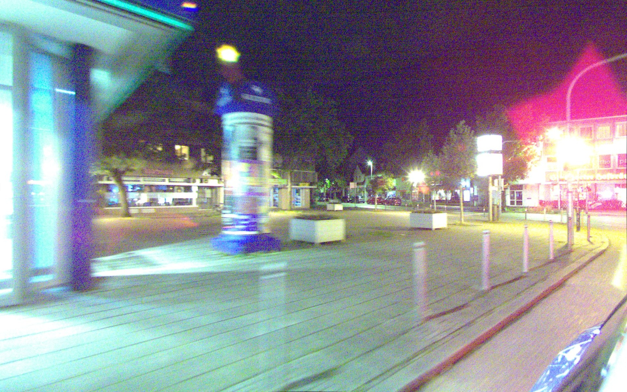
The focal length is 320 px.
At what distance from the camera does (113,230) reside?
1328cm

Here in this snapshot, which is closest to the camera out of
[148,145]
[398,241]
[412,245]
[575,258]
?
[575,258]

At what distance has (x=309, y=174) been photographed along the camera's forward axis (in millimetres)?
39307

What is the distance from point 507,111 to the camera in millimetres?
38187

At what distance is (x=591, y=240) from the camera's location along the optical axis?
11116 mm

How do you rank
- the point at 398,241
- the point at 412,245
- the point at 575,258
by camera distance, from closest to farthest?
the point at 575,258 → the point at 412,245 → the point at 398,241

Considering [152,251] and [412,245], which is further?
[412,245]

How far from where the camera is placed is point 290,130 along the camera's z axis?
27.6 meters

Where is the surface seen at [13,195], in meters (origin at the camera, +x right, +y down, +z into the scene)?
(-3.74, 0.03, 4.10)

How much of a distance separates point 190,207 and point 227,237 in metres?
24.5

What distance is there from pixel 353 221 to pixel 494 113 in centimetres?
3087

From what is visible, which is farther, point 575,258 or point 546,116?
point 546,116

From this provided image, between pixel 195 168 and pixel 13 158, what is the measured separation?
22585mm

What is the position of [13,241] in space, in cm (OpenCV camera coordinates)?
(-373, 60, 409)

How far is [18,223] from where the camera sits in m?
4.25

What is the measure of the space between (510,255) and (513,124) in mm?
37919

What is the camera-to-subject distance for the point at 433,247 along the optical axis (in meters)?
9.12

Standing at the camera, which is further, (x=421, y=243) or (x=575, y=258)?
(x=421, y=243)

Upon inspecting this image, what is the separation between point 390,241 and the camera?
33.0 ft

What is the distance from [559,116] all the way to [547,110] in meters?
3.38

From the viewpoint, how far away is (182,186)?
30.5 m

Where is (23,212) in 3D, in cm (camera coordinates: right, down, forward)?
(-388, 26, 439)

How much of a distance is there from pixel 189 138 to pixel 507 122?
33.3 metres
